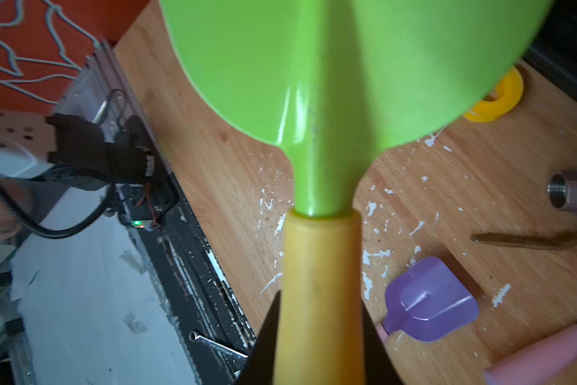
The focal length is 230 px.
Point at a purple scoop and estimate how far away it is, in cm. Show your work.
Pixel: (431, 304)
Endpoints: (388, 333), (459, 281)
Size in pixels = √((459 - 388)² + (333 - 281)²) = 88 px
Actual size ≈ 9.9 cm
Depth = focal length × actual size / size in pixels = 230 × 9.9 / 88 = 25.9 cm
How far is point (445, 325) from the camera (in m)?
0.25
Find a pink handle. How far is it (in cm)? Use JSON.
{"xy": [530, 366], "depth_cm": 21.7}
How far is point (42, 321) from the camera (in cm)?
50.0
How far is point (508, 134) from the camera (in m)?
0.27
